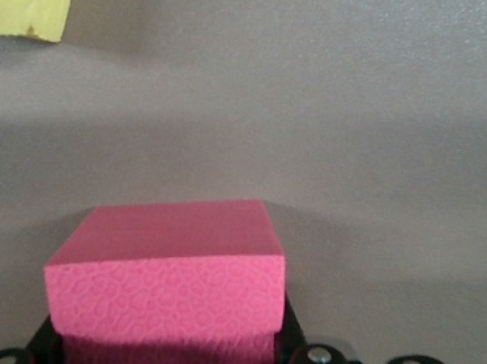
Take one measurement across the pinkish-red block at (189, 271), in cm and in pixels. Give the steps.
True size ≈ 5.6 cm
Endpoints: (46, 279), (283, 267)
Size in pixels = sqrt((283 - 46)^2 + (279 - 267)^2) = 237 px
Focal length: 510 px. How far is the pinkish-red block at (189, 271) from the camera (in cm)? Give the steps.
Depth = focal length * true size / size in pixels = 510 * 5.6 / 237 = 12.1 cm
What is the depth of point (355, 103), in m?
0.175
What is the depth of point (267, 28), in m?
0.173
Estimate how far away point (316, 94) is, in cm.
17.5
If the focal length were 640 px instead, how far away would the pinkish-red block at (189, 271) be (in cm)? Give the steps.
Depth = focal length * true size / size in pixels = 640 * 5.6 / 237 = 15.1 cm
